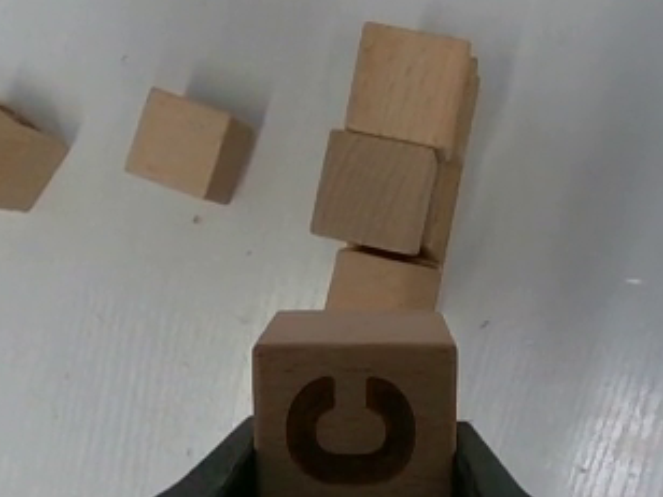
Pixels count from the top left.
how wide would u say the plain light-tan wooden cube @ column 192, row 147 is
about 4 cm
What's the range from the camera to the plain light-tan wooden cube @ column 192, row 147?
about 28 cm
Find the distance between the block @ column 356, row 409 and the camera.
about 13 cm
How far is the block @ column 356, row 409 located from the plain light-tan wooden cube @ column 192, row 147?
about 18 cm
